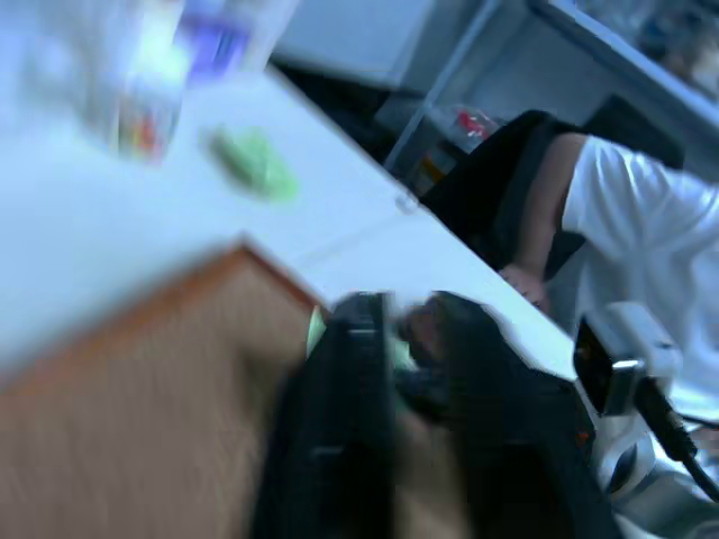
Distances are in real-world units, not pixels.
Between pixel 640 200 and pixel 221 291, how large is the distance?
0.790 m

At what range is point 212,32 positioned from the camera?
0.465 m

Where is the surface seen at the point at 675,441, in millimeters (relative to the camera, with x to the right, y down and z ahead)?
(131, 70, 181)

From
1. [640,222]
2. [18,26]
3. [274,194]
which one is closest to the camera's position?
[18,26]

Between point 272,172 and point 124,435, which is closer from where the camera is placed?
point 124,435

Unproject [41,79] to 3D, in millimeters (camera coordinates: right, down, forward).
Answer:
(-216, -131, 294)

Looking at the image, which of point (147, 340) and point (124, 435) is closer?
point (124, 435)

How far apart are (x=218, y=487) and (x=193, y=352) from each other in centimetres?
7.4

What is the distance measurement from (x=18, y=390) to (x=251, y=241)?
0.641ft

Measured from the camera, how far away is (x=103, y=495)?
171mm

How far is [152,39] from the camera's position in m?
0.378

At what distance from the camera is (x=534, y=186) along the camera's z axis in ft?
2.813

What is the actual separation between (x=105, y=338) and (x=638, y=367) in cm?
25.3

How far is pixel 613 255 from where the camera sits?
2.702ft

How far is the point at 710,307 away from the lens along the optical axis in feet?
2.412

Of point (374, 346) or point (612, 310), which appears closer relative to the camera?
point (374, 346)

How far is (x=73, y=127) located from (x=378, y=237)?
0.296 metres

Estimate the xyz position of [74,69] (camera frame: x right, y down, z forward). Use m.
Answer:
(-0.209, -0.150, 0.318)

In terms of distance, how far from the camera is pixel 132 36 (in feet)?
1.176

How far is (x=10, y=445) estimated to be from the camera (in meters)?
0.166

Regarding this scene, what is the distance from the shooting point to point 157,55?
0.388m

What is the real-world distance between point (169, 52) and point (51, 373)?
1.066 feet

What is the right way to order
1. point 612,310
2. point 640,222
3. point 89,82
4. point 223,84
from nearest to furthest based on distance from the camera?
point 612,310
point 89,82
point 223,84
point 640,222
